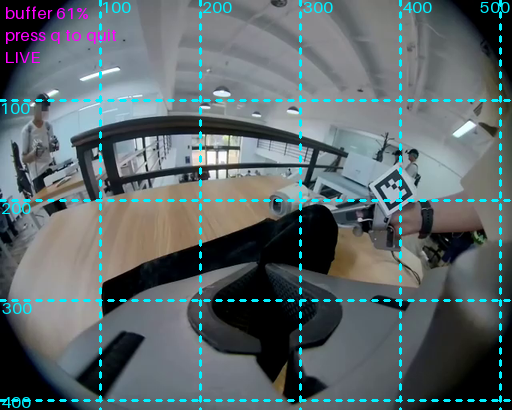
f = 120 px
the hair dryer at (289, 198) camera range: 0.31 m
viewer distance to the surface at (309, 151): 5.64 m
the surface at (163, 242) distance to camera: 0.20 m
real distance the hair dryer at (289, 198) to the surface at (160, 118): 0.57 m
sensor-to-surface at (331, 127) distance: 4.86 m
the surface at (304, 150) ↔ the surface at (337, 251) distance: 6.67 m
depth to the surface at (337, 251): 0.25 m
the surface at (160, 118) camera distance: 0.34 m
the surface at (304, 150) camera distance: 5.83 m
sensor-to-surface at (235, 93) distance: 4.56 m
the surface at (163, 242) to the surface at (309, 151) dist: 6.68 m
